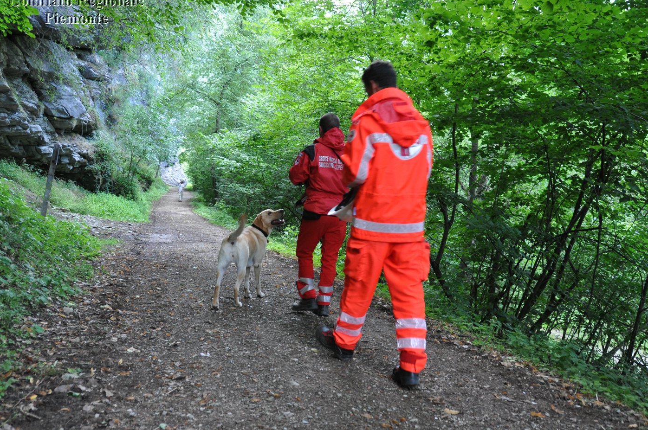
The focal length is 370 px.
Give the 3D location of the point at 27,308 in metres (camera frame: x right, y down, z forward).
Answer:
(-3.03, 0.96, 3.76)

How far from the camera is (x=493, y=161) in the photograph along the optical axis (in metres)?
6.13

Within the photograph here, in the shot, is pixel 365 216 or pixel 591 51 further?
pixel 591 51

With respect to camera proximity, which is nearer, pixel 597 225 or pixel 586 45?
pixel 586 45

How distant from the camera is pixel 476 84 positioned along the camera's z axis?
5.30 metres

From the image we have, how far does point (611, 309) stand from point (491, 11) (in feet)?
15.5

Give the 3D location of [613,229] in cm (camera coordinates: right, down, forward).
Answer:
(454, 23, 588)

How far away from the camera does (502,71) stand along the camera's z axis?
5.26 metres

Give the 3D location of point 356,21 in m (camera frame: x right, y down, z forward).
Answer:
(0.66, -3.90, 7.65)

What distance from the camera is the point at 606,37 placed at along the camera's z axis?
4291 millimetres

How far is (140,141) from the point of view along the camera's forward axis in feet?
57.9

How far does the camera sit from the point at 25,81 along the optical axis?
1103 centimetres

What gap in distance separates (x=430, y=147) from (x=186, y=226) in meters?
12.5

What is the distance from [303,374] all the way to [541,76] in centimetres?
493

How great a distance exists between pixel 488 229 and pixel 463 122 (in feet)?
5.31

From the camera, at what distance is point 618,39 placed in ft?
13.8

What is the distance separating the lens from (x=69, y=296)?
449cm

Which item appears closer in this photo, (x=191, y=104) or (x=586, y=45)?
(x=586, y=45)

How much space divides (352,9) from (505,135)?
17.6 ft

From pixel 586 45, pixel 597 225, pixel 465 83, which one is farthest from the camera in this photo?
pixel 597 225

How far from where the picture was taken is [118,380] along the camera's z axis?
9.51 feet

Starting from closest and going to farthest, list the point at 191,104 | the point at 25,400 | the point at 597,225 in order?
1. the point at 25,400
2. the point at 597,225
3. the point at 191,104

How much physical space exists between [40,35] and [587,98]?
44.8 feet
